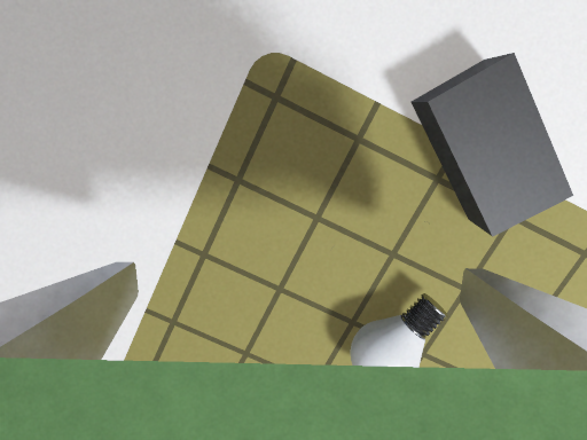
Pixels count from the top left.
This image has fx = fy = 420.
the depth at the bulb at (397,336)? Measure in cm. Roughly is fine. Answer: 17
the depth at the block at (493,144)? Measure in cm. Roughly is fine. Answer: 15
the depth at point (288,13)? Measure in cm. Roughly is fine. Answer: 16
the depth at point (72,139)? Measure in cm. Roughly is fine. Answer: 18
